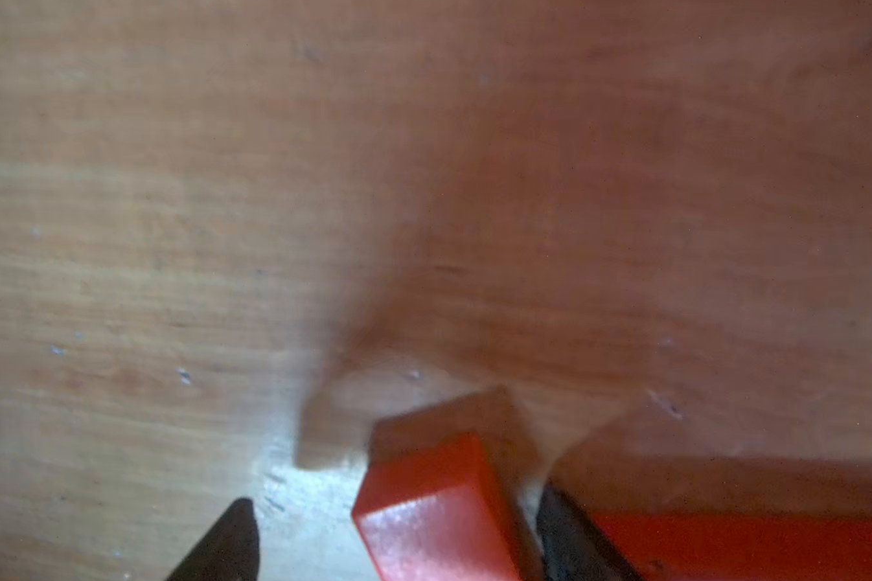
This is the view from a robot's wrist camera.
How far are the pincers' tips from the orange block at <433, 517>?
1.2 centimeters
